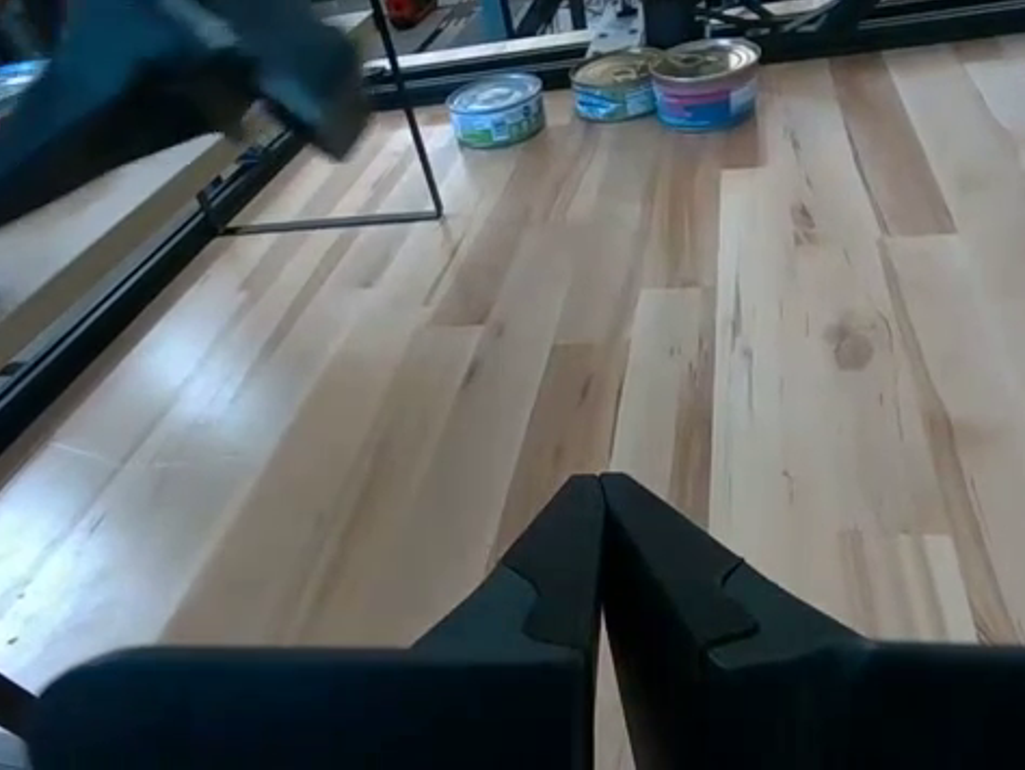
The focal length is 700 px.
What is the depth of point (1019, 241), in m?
0.376
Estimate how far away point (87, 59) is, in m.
0.160
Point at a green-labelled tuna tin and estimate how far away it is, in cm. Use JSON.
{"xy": [496, 107], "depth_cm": 59.0}
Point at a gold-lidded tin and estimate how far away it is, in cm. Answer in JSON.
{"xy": [610, 78], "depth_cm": 59.3}
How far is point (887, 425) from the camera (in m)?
0.301
